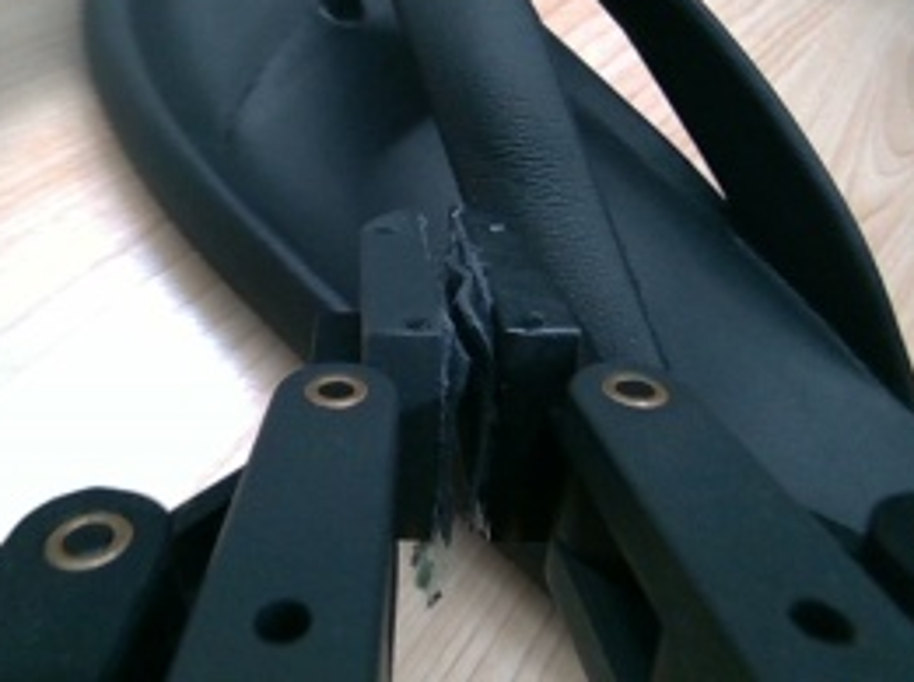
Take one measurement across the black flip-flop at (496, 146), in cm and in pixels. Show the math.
True span ≈ 18.4 cm
Edge pixels: (90, 14), (872, 269)
Apparent span = sqrt((872 - 90)^2 + (269 - 14)^2) = 823 px
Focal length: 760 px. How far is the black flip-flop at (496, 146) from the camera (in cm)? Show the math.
Distance from the camera = focal length * true span / apparent span = 760 * 18.4 / 823 = 17.0 cm
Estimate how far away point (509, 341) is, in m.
0.078
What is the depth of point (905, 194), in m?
0.249
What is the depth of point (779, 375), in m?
0.168
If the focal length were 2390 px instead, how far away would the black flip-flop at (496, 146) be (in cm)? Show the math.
Distance from the camera = focal length * true span / apparent span = 2390 * 18.4 / 823 = 53.4 cm
